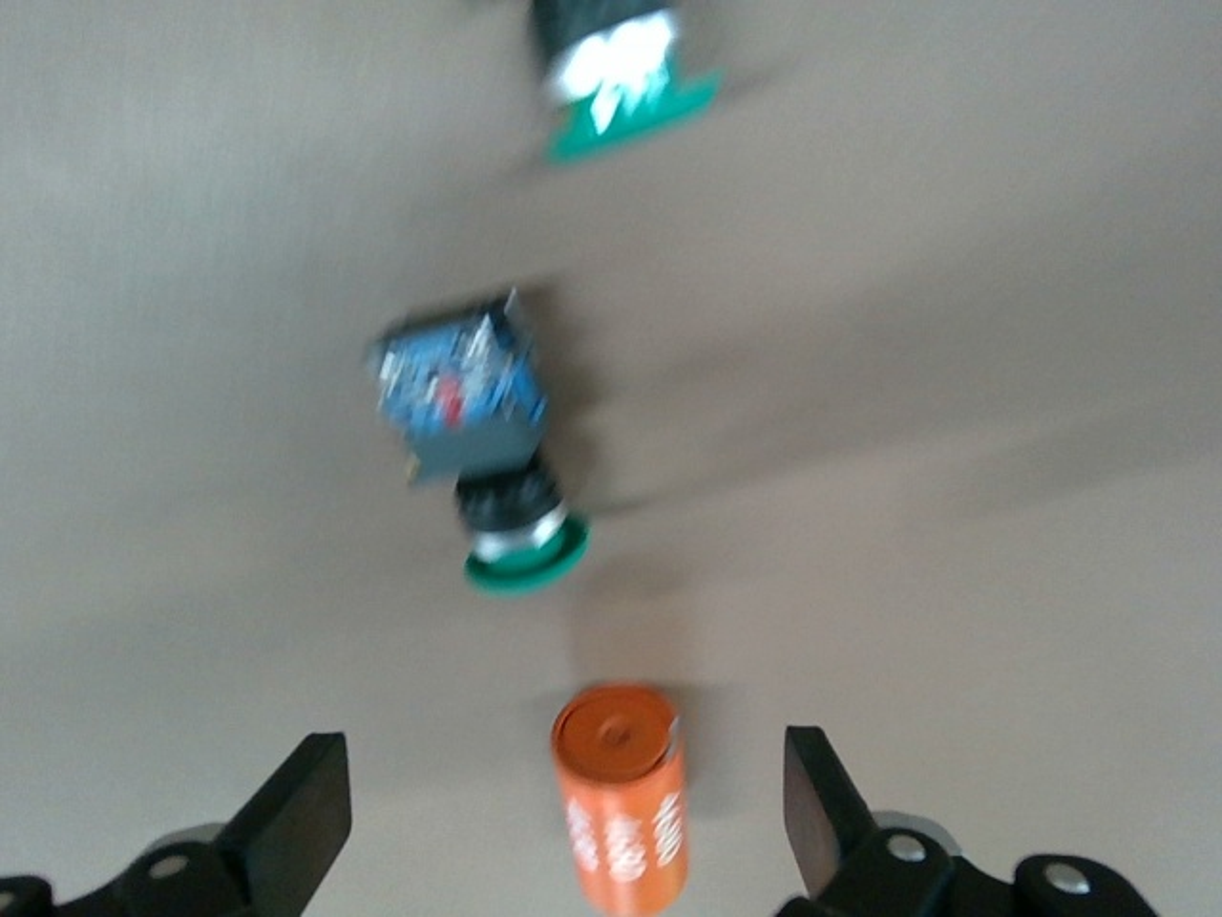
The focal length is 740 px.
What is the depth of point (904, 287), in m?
0.189
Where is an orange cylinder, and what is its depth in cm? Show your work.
Position in the image: (617, 744)
Edge pixels: (564, 803), (685, 797)
Apparent size = sqrt((685 - 564)**2 + (803 - 797)**2) = 121 px
Actual size ~ 4.2 cm
Depth = focal length * actual size / apparent size = 740 * 4.2 / 121 = 25.7 cm
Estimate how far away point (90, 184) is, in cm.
19.1
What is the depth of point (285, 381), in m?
0.217
